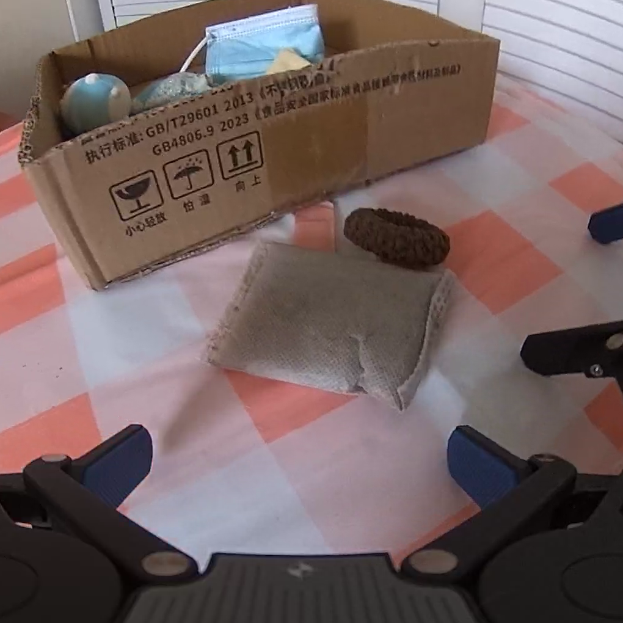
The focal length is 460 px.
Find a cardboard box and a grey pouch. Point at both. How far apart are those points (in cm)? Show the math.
Cardboard box: at (153, 188), depth: about 18.1 cm
Grey pouch: at (309, 317), depth: about 17.3 cm
Offset across the image: about 8.6 cm
Depth offset = 18.1 - 17.3 = 0.8 cm
Distance = sqrt(offset across the image^2 + depth offset^2) = sqrt(8.6^2 + 0.8^2) = 8.6 cm
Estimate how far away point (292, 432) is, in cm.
16.0
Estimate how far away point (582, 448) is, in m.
0.145
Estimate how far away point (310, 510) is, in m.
0.142
